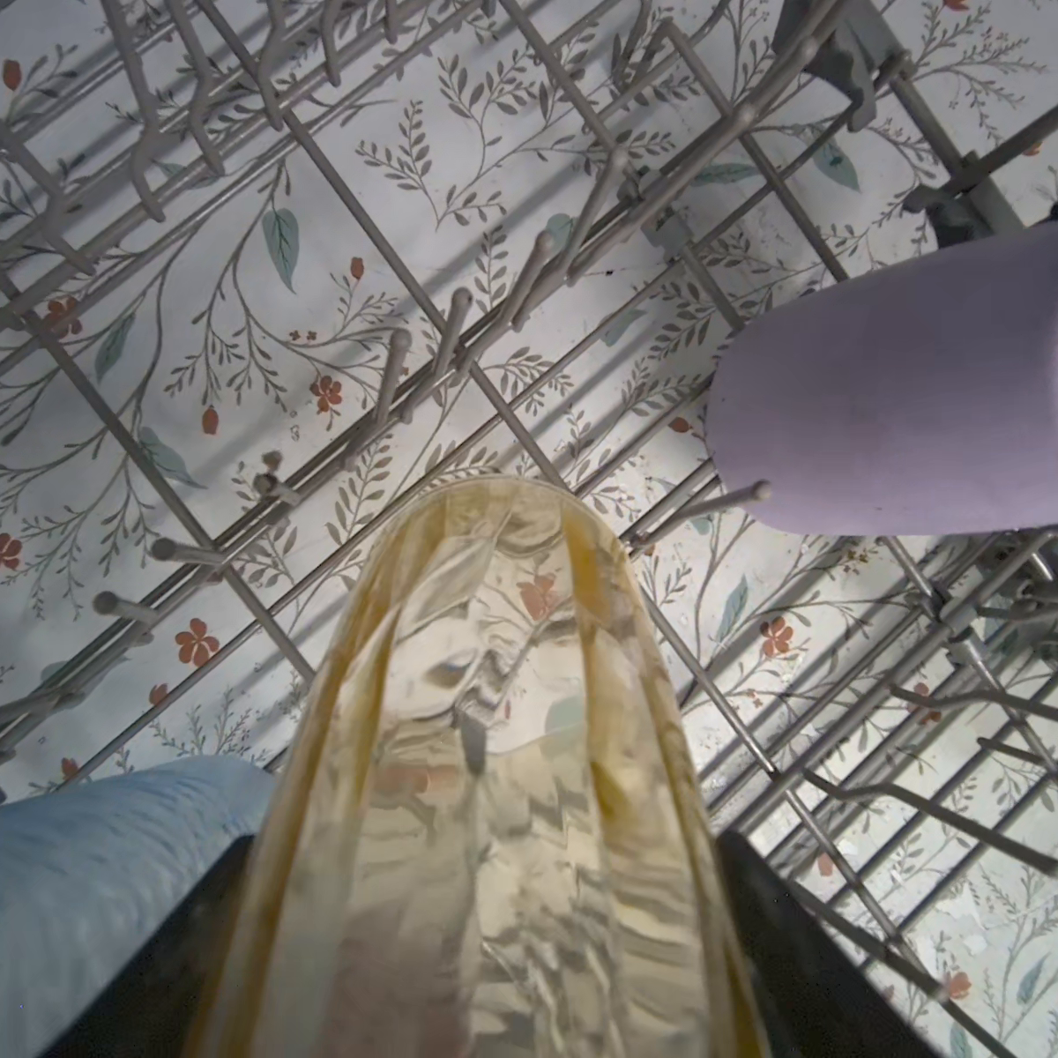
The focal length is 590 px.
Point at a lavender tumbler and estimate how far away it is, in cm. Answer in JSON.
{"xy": [1039, 376], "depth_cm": 11.4}
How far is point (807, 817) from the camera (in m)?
0.256
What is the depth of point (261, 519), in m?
0.237
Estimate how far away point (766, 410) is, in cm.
18.1
